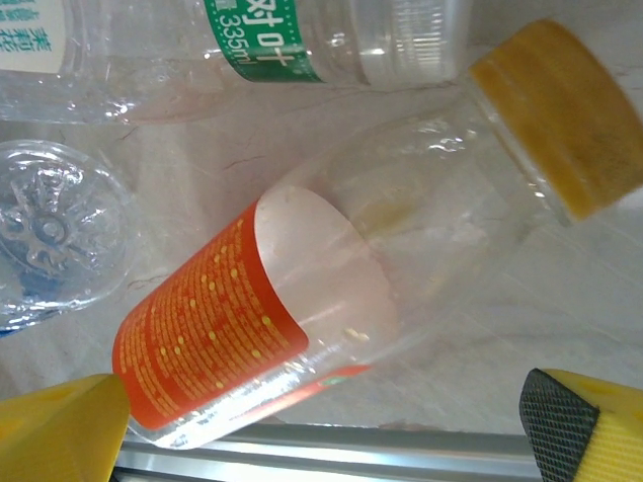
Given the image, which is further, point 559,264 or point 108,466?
point 559,264

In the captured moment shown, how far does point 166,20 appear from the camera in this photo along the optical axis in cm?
13.0

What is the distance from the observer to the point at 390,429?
0.575ft

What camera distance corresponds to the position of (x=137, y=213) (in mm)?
175

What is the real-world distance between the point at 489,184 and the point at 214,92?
0.094 m

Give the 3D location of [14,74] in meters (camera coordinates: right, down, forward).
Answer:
(-0.069, -0.038, 0.088)

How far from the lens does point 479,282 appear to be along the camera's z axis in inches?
5.12

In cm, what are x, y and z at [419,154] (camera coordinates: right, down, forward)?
(2.9, -2.6, 12.0)

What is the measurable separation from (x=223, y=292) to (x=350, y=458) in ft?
0.449

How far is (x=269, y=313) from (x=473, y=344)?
0.082 m

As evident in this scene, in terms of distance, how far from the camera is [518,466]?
0.507ft

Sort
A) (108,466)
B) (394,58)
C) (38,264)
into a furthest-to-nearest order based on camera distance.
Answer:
(38,264) > (394,58) > (108,466)

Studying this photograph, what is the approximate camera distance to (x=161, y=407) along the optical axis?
4.57 inches

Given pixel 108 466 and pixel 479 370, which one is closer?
pixel 108 466

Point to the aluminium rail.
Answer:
(352, 449)

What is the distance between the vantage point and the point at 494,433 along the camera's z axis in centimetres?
15.5

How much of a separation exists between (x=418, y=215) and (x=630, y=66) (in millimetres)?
61

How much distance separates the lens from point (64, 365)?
264mm
